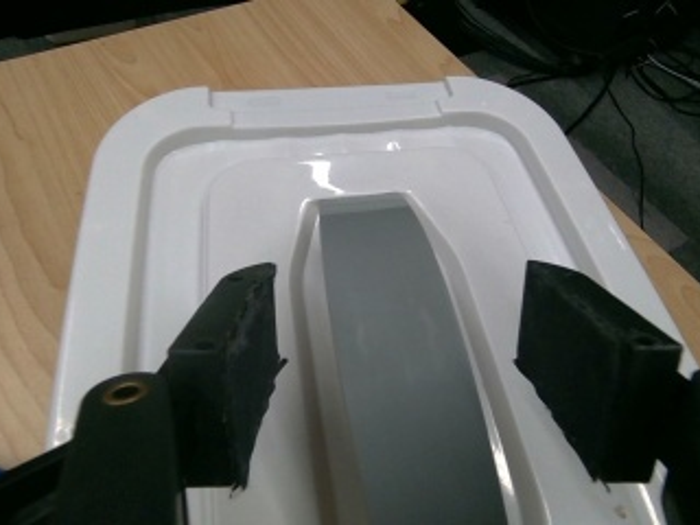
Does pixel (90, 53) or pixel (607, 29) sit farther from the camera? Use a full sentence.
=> Comparing how far pixel (90, 53) and pixel (607, 29) are from the camera, the farther is pixel (607, 29).
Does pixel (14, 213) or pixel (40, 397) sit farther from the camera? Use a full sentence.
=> Comparing how far pixel (14, 213) and pixel (40, 397) are from the camera, the farther is pixel (14, 213).
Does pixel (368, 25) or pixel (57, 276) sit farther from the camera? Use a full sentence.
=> Comparing how far pixel (368, 25) and pixel (57, 276) are from the camera, the farther is pixel (368, 25).
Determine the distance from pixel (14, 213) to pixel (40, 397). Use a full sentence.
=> The Euclidean distance from pixel (14, 213) to pixel (40, 397) measures 12.3 centimeters.
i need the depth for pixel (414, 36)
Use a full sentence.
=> From the lens, pixel (414, 36) is about 42.4 centimeters away.
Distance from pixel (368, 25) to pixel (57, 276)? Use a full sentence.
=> The actual distance between pixel (57, 276) and pixel (368, 25) is close to 32.6 centimeters.
